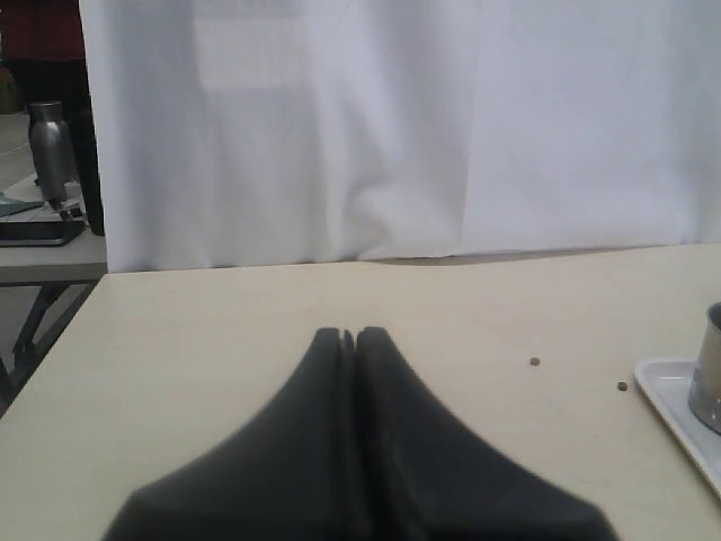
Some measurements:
Guess how far point (376, 142) is from the lens. (in meters) Leave out the unit.
0.627
Length of the straight line joining point (376, 142) and point (674, 286), in meters? Leave out the unit.
0.366
Answer this for the image: point (304, 51) closer to the camera than point (598, 232)?
yes
Say the depth of point (487, 197). (in meters) Leave out the unit.
0.658
Looking at this photo, what's the depth of point (674, 286), in meters? Leave out the unit.
0.619
Roughly how far is point (304, 51) from point (638, 135) in the actual scene, in meters? Leave out the unit.
0.402
